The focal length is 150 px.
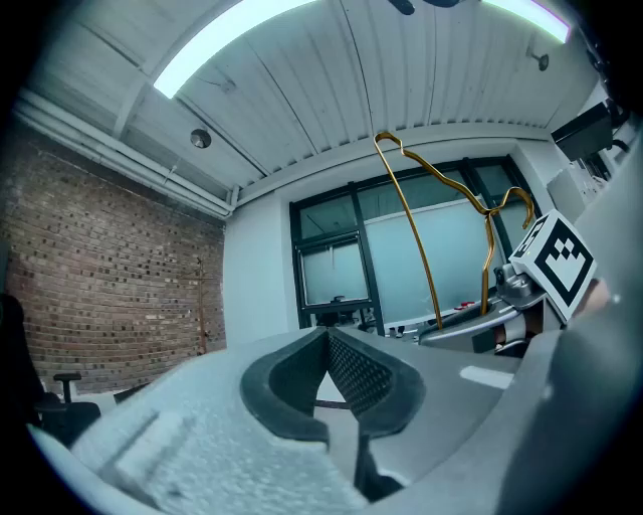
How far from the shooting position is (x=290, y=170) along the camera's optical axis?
1742mm

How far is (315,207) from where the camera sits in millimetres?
2140

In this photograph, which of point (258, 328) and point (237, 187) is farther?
point (237, 187)

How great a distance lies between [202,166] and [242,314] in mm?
1933

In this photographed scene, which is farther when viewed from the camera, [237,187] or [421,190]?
[237,187]

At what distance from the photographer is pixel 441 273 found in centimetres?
136.8

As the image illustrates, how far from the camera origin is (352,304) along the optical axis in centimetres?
157.1

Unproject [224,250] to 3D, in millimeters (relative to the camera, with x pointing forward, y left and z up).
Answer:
(2046, 1500, 73)

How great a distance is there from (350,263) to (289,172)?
4.417 feet

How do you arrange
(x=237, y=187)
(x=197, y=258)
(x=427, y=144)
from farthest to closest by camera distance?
(x=237, y=187) → (x=197, y=258) → (x=427, y=144)

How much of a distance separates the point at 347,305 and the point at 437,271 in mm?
1044

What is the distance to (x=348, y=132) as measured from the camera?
138.3 centimetres

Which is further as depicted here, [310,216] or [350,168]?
[310,216]

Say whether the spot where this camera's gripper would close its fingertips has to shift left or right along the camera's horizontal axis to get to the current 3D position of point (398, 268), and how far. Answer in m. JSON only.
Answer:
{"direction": "right", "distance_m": 0.789}

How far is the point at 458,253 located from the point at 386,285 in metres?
0.894

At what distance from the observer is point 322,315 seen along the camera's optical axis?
1.803 m

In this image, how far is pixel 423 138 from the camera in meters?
1.239

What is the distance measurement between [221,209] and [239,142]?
0.925 metres

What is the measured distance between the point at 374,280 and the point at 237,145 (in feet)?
6.830

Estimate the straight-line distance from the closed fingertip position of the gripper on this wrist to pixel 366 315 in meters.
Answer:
1.626

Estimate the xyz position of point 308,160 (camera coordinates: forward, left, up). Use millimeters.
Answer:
(1679, 185, 1174)

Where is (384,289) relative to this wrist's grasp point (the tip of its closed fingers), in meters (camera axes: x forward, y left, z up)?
(1.419, -0.634, -0.303)

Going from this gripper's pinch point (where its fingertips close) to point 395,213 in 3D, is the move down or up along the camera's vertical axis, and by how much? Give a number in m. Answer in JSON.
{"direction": "up", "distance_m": 0.539}

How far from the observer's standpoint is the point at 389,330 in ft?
4.700

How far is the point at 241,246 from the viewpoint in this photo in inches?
75.72

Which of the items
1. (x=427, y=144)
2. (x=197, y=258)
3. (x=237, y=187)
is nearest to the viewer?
(x=427, y=144)

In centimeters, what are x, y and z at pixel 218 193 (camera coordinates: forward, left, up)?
(185.8, 153.8, 90.8)
